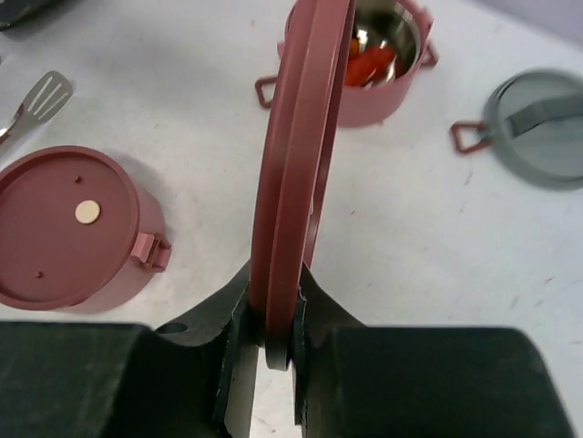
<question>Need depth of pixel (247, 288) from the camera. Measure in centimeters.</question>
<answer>It's 10.3 cm away.</answer>
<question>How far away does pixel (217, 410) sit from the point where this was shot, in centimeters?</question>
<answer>The camera is 6.5 cm from pixel (217, 410).</answer>
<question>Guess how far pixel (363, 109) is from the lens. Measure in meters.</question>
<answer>Estimated at 0.365 m.</answer>
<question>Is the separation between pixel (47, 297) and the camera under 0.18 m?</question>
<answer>Nope.</answer>
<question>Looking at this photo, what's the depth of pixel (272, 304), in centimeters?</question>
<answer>About 7.8 cm from the camera.</answer>
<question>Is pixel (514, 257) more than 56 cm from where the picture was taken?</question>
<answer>Nope.</answer>
